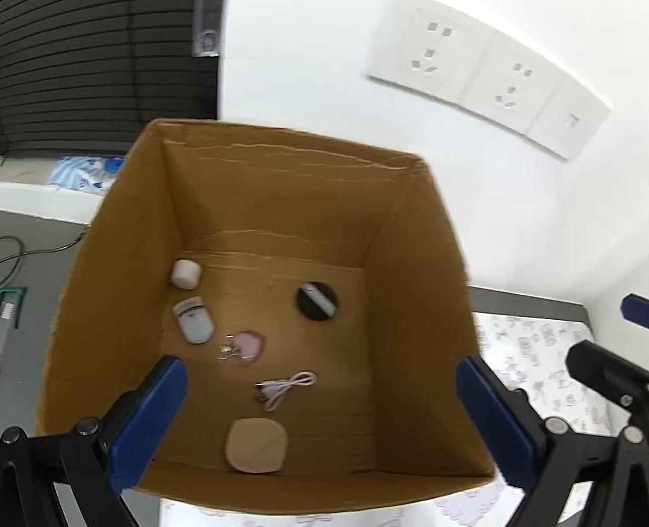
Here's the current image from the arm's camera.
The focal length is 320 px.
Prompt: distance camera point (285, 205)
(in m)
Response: 0.37 m.

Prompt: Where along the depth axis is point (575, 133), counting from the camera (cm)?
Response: 24 cm.

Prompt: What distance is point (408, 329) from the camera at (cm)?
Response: 30 cm.

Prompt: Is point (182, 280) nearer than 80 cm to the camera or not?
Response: Yes.

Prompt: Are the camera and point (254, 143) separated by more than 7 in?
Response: Yes.

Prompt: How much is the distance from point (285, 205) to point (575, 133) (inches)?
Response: 14 in.

